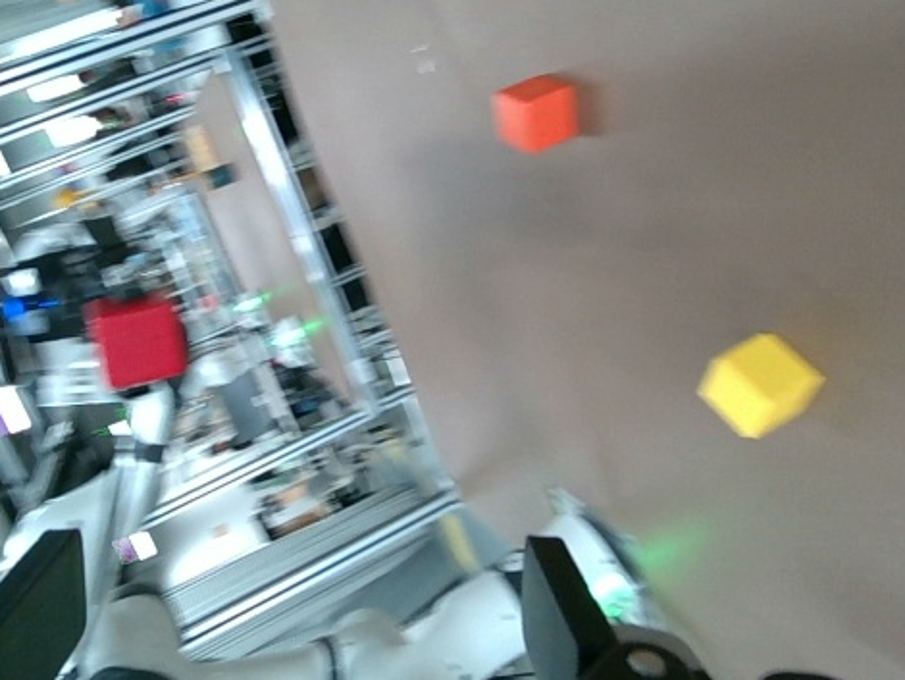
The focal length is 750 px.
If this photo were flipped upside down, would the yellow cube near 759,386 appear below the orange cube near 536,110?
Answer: No
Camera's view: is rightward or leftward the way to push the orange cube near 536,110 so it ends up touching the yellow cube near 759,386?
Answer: Rightward
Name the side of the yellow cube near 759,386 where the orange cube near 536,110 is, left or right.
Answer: Left
